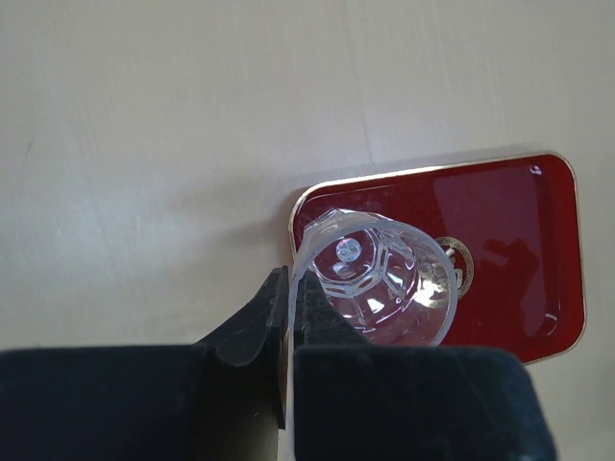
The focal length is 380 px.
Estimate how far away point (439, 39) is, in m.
0.284
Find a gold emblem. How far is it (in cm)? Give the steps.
Location: (454, 247)
Opposite edges: (450, 237), (469, 287)
Apparent size = √((469 − 450)² + (287 − 237)²) = 53 px
Physical size ≈ 4.5 cm
Distance from the camera = focal length × physical size ÷ apparent size = 380 × 4.5 ÷ 53 = 32.3 cm
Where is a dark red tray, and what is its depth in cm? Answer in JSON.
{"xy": [509, 208], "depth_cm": 30.6}
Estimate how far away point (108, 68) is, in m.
0.228
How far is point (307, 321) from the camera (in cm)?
9.1
